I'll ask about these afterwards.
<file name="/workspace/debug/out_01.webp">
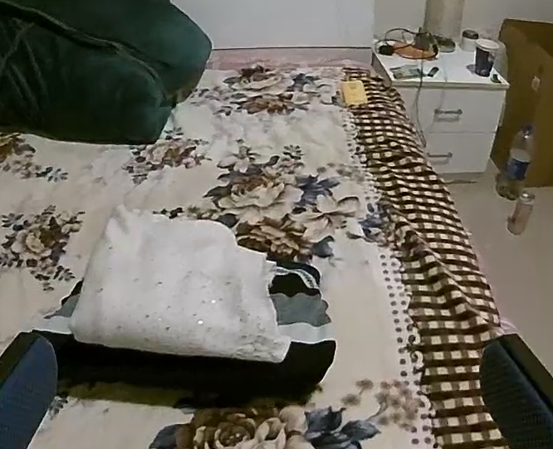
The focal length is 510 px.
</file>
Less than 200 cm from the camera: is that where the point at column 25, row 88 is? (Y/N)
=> Y
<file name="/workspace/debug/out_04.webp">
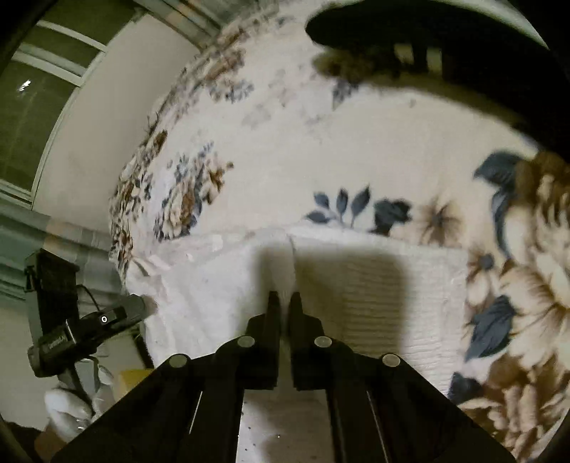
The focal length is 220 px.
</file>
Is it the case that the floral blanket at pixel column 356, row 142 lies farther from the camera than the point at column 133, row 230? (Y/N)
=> N
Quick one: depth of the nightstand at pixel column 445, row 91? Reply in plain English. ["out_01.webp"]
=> That's 155.9 cm.
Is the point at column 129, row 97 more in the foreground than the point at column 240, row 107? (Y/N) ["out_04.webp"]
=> N
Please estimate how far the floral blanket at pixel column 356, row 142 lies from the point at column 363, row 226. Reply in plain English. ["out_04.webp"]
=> Estimated: 9.0 cm.
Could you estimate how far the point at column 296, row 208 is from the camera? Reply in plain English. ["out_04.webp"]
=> 22.4 cm.
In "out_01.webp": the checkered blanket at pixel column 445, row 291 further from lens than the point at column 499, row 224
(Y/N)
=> N
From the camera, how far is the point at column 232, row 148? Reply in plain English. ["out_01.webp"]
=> Around 115.6 cm.
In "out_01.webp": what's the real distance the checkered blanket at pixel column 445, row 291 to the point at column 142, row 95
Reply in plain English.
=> Best guess: 81.8 cm.
